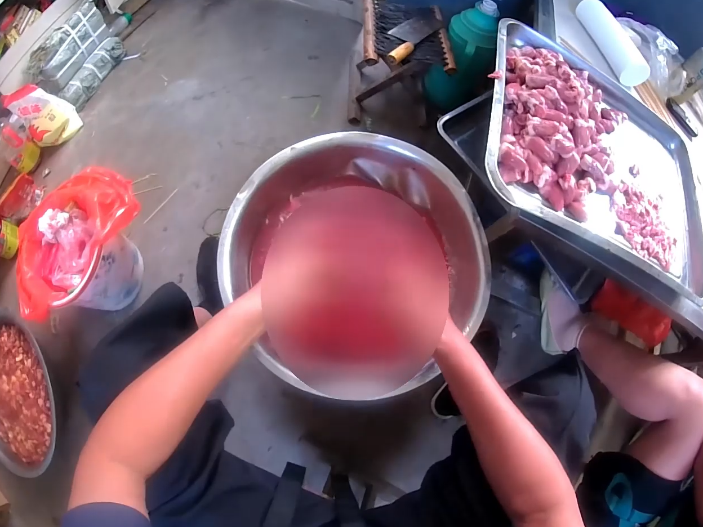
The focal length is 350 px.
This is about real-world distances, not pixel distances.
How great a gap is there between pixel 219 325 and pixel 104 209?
471mm

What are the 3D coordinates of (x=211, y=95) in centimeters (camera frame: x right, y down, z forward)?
(-42.7, -50.4, 89.2)

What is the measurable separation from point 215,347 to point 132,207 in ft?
1.539

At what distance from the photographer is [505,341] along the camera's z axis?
0.811m

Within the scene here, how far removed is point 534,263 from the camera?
0.851 meters

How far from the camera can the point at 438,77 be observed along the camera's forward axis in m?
0.906

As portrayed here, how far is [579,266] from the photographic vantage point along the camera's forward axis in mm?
620

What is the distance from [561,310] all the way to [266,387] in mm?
690

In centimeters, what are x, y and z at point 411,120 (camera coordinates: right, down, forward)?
(17.0, -41.3, 92.6)

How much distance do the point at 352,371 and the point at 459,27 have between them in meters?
0.838

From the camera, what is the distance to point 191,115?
0.865m

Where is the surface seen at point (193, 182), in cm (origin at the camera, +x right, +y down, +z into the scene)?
(-41.1, -21.0, 81.6)

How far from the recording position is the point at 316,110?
2.960ft

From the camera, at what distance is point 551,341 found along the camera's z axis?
685mm

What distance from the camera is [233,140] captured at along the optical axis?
86.0cm

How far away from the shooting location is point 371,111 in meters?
0.934
